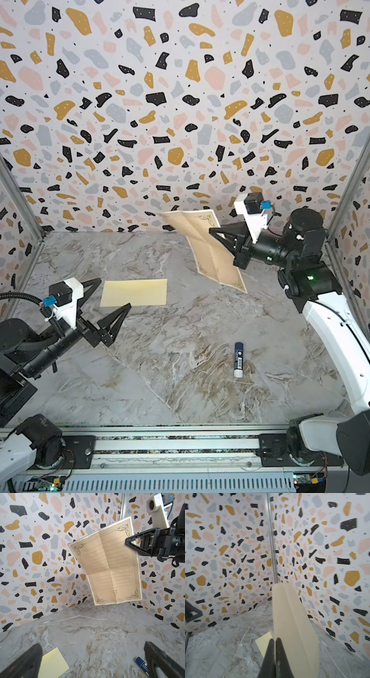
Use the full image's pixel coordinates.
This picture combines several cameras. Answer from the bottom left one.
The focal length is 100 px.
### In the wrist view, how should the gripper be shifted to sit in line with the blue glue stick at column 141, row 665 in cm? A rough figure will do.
right 19 centimetres, down 34 centimetres

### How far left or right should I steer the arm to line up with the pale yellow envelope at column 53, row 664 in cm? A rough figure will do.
left 15 centimetres

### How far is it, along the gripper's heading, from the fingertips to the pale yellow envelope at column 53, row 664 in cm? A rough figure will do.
18 centimetres

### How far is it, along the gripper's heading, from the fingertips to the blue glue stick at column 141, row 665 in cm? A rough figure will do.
18 centimetres

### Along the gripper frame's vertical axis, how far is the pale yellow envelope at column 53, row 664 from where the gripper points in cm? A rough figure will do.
down 33 centimetres

